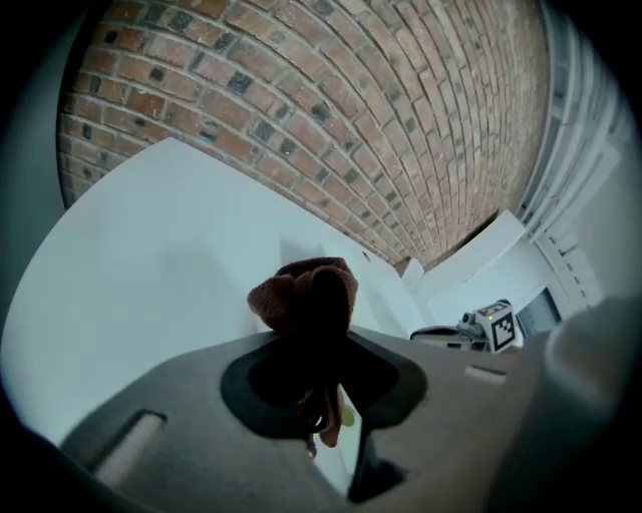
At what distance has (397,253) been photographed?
35.99 inches

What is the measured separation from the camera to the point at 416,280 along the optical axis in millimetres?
1199

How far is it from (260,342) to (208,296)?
107 millimetres

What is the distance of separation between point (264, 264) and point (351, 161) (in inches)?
14.32

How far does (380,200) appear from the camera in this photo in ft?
1.730

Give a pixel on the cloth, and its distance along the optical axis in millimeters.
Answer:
[307,300], 85 millimeters

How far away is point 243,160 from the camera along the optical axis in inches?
12.13

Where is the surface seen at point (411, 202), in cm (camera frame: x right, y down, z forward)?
(38.9, -22.0, 57.7)

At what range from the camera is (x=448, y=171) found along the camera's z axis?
47.7 centimetres

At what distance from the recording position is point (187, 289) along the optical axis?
123 millimetres

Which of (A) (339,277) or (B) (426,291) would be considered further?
(B) (426,291)

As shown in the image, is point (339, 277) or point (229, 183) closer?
point (339, 277)

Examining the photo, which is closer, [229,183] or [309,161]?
[229,183]

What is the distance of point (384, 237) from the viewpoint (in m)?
0.730

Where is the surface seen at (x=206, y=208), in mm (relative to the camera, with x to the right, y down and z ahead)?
(-177, -69, 195)

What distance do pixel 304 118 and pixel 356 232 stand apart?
0.464m

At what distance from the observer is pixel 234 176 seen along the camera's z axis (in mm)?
294

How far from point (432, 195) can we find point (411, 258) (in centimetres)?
51.4
